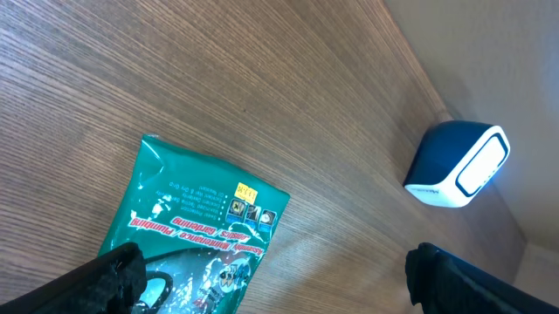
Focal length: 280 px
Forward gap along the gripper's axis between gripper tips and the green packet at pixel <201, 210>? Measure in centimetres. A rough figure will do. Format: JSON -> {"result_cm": 11}
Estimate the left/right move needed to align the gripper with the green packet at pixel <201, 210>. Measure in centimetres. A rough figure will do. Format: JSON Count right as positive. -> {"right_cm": -6}
